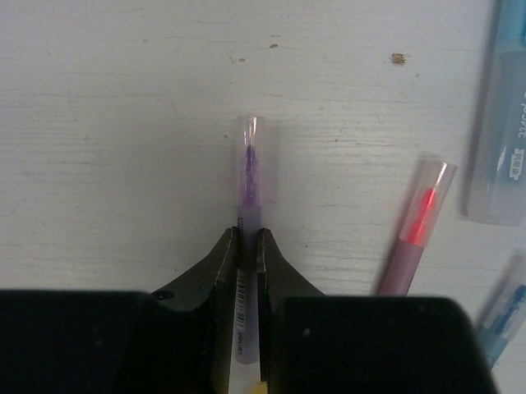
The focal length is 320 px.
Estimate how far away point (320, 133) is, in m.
0.146
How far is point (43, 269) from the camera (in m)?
0.155
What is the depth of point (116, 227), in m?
0.152
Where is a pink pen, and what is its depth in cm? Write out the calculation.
Location: (437, 176)
Endpoints: (403, 225), (429, 235)
Size in pixels = sqrt((429 - 403)^2 + (235 - 225)^2) = 28 px
Physical size: about 1.2 cm
Depth = focal length * physical size / size in pixels = 320 * 1.2 / 28 = 13.7 cm
